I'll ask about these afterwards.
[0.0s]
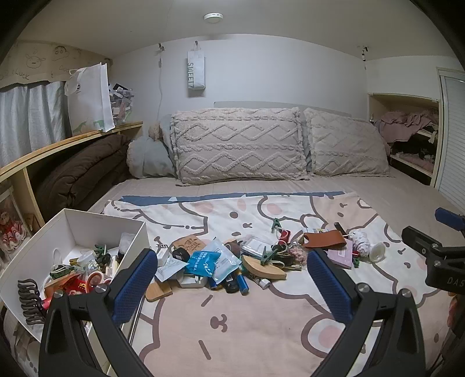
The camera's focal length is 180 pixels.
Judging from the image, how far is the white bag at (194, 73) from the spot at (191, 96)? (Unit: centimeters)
19.7 centimetres

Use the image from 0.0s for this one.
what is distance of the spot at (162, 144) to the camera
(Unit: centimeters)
89.1 centimetres

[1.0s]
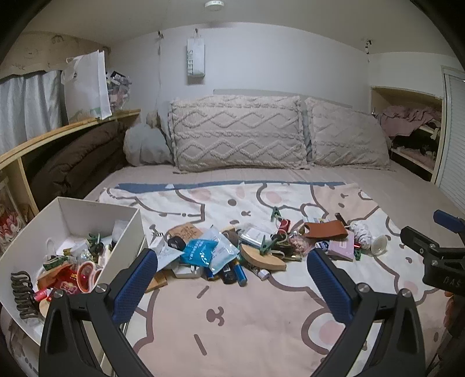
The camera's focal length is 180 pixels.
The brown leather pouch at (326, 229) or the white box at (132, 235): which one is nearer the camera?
the white box

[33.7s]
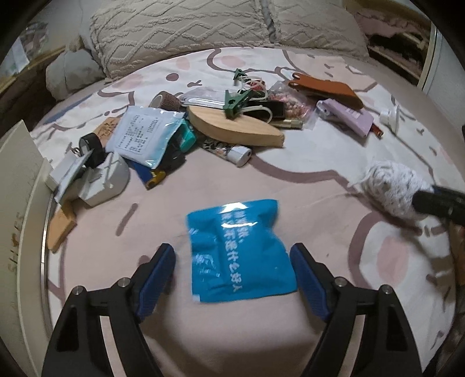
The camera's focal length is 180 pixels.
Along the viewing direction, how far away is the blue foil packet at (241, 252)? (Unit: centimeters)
10.1 centimetres

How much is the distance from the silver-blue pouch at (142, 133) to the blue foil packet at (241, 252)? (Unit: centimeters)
15.4 centimetres

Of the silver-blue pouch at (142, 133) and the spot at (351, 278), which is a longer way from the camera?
the silver-blue pouch at (142, 133)

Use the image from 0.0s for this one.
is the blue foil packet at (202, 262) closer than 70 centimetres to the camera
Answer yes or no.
yes

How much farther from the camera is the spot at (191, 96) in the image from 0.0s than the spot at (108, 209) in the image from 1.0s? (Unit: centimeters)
80.5 centimetres

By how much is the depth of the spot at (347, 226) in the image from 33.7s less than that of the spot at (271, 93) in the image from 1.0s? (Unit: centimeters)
99.2 centimetres

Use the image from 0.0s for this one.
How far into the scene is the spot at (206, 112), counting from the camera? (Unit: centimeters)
82.1 centimetres

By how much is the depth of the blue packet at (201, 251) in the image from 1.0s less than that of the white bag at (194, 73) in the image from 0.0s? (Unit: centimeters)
61.6 centimetres

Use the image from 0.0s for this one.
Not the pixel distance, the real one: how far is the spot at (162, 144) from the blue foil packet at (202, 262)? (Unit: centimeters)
76.3 centimetres

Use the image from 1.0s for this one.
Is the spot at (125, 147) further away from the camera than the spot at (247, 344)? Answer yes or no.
yes

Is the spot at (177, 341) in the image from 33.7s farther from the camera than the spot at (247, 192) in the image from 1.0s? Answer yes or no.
no

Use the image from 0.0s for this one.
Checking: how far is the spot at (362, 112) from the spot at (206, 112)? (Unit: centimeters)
141.0 centimetres

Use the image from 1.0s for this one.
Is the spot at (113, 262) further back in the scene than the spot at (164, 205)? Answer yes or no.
no

